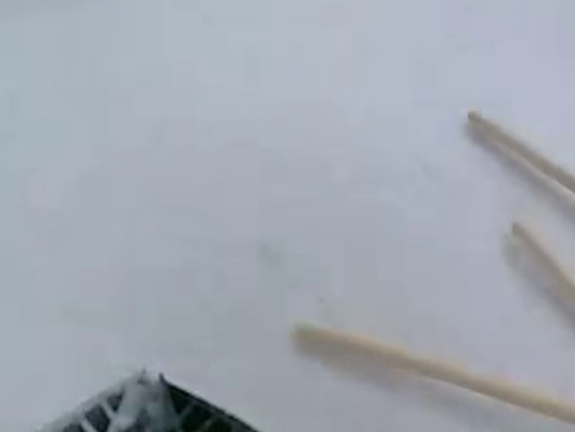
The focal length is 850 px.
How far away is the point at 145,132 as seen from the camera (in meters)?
0.302

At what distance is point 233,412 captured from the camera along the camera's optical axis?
0.224 meters

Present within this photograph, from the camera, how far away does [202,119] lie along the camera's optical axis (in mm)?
300

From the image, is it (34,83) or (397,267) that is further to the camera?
(34,83)

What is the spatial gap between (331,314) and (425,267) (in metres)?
0.029

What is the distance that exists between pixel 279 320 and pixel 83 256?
0.072 meters

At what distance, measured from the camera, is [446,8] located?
0.309 meters

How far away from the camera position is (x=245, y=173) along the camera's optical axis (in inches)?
10.99

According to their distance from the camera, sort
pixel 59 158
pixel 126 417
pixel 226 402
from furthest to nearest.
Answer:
pixel 59 158 > pixel 226 402 > pixel 126 417

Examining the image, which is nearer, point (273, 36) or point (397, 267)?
point (397, 267)

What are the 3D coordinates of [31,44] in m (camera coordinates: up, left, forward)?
(0.073, 0.108, 0.351)

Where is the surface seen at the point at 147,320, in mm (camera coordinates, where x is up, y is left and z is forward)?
(-31, 42, 249)

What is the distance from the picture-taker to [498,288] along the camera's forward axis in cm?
23.3

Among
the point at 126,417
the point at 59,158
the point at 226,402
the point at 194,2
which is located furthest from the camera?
the point at 194,2

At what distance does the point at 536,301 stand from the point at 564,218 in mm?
28

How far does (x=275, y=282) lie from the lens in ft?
0.815

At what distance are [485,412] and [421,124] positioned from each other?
10.1 cm

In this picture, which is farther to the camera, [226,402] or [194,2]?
[194,2]

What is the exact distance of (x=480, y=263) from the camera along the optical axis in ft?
0.785

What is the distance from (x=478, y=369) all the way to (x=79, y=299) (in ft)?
0.394

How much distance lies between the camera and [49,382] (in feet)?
0.792

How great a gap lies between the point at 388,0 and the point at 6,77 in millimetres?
154

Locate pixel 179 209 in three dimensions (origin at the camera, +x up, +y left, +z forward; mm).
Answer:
(2, 35, 275)
